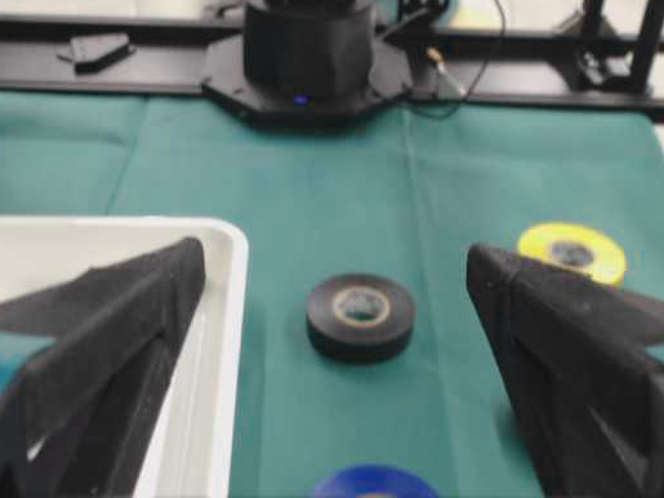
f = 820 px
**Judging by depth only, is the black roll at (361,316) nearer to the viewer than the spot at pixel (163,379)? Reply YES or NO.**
NO.

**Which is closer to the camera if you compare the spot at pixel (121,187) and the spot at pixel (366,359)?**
The spot at pixel (366,359).

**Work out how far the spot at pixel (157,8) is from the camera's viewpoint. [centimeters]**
Roughly 314.5 cm.

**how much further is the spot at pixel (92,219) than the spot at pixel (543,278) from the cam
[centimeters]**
Roughly 40.1 cm.

